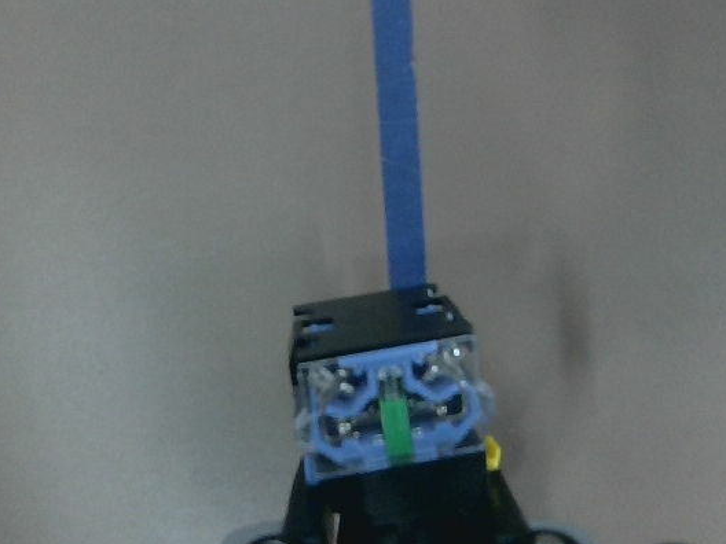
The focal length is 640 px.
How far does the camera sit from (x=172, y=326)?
0.560 ft

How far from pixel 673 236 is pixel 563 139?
0.038 metres

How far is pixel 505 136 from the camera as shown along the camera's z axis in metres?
0.162

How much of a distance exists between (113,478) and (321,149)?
108 mm

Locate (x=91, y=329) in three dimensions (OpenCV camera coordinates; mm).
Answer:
(-74, 15, 171)

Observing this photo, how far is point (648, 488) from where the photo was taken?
174 mm

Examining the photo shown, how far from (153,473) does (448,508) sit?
3.64 inches

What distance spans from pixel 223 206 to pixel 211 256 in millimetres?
14

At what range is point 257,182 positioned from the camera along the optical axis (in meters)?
0.165

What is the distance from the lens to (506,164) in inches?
6.42

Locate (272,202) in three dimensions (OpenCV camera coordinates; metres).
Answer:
(-0.023, -0.018, 0.166)

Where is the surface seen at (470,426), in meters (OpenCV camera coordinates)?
(0.020, 0.029, 0.122)

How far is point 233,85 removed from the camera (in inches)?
6.37

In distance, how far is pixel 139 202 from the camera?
0.166 meters

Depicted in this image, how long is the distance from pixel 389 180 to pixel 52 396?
0.359 ft

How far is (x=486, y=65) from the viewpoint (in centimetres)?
16.0

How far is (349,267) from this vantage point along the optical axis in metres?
0.167

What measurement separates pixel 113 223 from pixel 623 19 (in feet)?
0.458
